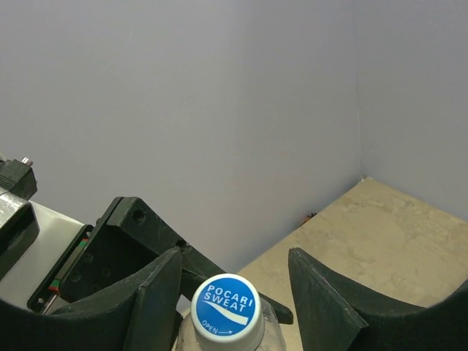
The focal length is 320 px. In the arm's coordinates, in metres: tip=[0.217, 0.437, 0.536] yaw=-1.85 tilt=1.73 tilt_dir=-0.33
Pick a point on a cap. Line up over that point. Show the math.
Cap: pixel (226, 305)
Going straight down, the gripper lands at: (260, 320)
Offset right in the picture ≈ -0.004 m
Offset up in the picture ≈ -0.022 m (as if seen from straight overhead; perspective puts the point's pixel above the landing spot)
Picture right, in the arm's axes = (cos(yaw), sin(yaw)) = (cos(-1.85), sin(-1.85)) = (-0.276, -0.961)
Picture up, in the arm's axes = (-sin(yaw), cos(yaw)) = (0.961, -0.276)
Move = offset right × picture right + offset up × picture up = -0.004 × (-0.276, -0.961) + (-0.022) × (0.961, -0.276) = (-0.020, 0.010) m
Goal = tip + move = (0.217, 0.437) + (-0.020, 0.010) = (0.197, 0.447) m
Distance to move = √((-0.020)² + 0.010²) = 0.022 m
Lined up to begin with (within 0.02 m)? 0.022 ≥ 0.02, so no
